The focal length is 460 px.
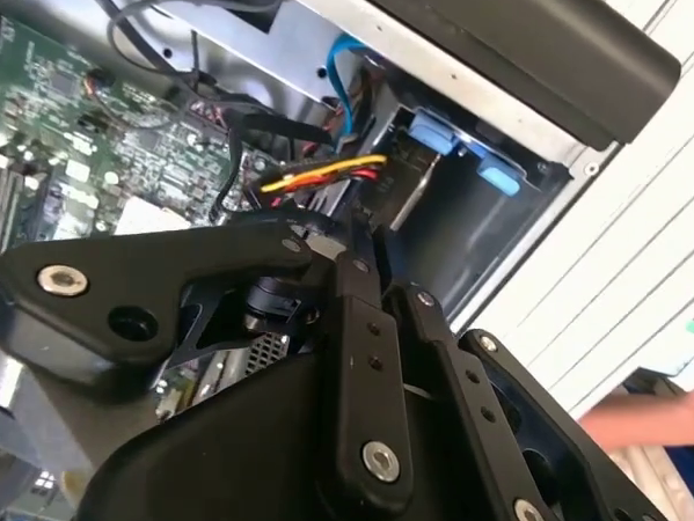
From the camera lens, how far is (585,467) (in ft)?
0.28

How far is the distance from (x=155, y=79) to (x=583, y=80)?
0.25 m

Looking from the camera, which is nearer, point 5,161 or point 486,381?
point 486,381

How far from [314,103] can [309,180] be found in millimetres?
157

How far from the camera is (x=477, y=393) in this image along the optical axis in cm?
8.8

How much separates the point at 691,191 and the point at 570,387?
210 mm

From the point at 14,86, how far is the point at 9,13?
4.2 centimetres

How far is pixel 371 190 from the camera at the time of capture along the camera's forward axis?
0.611 feet

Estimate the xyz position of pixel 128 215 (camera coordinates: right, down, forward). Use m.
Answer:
(-0.155, -0.032, 0.324)

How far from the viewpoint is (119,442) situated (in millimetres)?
63

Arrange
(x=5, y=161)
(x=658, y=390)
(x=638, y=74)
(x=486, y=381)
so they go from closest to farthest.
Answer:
(x=486, y=381)
(x=638, y=74)
(x=5, y=161)
(x=658, y=390)

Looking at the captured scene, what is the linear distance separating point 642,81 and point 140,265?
0.16 m

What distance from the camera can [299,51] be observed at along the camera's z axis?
205 mm

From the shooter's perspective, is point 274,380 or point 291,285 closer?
point 274,380

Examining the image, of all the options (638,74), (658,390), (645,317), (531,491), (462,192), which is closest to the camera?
(531,491)

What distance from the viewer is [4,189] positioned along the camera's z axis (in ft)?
0.99

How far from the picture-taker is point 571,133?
0.16 m

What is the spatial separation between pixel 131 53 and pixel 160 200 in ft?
0.32

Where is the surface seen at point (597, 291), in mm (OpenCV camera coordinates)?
(217, 27, 394)

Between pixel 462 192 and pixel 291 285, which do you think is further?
pixel 462 192

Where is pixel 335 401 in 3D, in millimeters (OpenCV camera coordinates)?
(-2, 22, 72)

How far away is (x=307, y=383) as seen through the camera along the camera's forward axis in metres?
0.08

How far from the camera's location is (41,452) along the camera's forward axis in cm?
6.4
